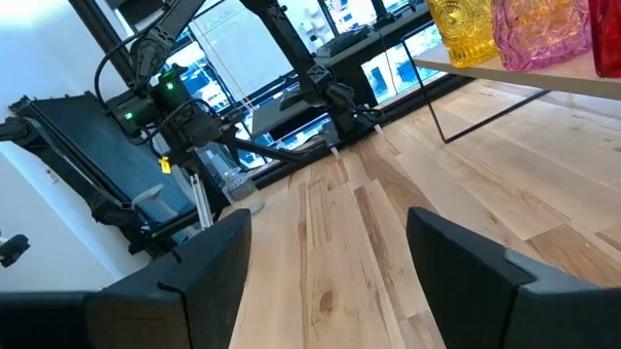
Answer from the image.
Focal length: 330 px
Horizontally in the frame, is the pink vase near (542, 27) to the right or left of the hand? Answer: right
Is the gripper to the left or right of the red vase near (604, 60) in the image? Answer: left
